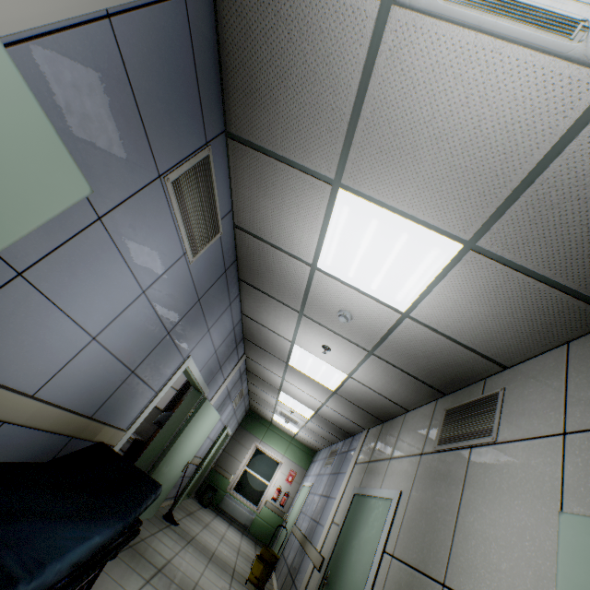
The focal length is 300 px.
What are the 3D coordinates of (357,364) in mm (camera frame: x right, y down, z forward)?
(868, 971, 4117)

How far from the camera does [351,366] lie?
166 inches

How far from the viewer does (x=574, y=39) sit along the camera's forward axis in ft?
3.64

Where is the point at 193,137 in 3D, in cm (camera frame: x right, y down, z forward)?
(-72, -111, 207)

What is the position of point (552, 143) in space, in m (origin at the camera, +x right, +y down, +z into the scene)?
(1.21, -0.71, 1.39)

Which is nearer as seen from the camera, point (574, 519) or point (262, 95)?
point (574, 519)

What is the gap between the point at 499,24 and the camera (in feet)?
3.88

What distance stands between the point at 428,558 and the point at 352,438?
15.1ft

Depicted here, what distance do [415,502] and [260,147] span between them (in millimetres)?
3595

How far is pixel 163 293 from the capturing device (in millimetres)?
2678

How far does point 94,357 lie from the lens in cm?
228

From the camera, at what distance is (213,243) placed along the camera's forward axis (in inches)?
119

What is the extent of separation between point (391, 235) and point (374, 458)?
13.1 feet

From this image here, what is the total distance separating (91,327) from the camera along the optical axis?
2.10 m

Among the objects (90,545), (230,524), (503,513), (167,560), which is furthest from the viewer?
(230,524)

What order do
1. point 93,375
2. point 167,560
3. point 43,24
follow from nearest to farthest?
point 43,24
point 93,375
point 167,560

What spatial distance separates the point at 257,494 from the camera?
1030 cm

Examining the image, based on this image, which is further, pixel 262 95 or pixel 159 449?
pixel 159 449

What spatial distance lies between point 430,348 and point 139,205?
286 centimetres

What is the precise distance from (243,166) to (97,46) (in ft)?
4.13

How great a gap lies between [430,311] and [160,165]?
2.40 meters

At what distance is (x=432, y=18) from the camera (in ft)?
4.24

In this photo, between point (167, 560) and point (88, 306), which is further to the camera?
point (167, 560)
